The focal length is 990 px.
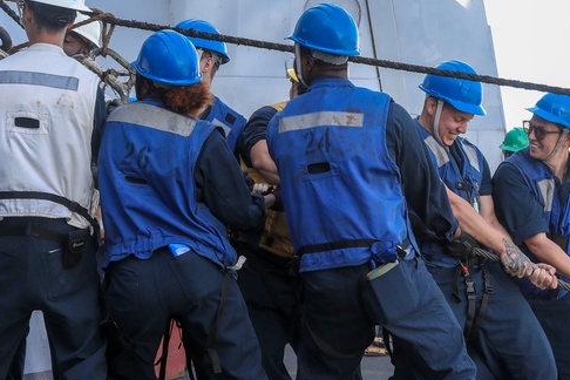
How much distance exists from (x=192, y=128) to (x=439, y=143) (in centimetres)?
103

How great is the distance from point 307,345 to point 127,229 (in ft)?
2.48

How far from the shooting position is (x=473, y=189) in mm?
3907

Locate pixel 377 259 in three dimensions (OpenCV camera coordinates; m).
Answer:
(0.31, 0.23, 3.31)

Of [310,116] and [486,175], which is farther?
[486,175]

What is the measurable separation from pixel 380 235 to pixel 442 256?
20.1 inches

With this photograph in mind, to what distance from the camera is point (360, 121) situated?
335cm

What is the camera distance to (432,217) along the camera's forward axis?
344cm

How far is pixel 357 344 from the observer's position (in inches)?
135

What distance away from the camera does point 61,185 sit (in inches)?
134

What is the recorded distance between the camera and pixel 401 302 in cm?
328

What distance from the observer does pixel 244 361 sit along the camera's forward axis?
3.46 meters

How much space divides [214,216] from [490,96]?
29.3 ft

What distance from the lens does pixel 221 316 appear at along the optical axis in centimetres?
342

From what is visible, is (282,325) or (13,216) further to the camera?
(282,325)

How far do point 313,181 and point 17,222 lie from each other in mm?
1000

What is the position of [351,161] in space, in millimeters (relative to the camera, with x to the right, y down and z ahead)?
(222, -96, 3314)

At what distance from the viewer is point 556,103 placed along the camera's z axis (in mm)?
3877

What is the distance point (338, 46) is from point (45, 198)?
1128mm

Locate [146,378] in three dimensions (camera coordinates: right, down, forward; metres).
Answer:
(-0.50, 0.67, 3.59)
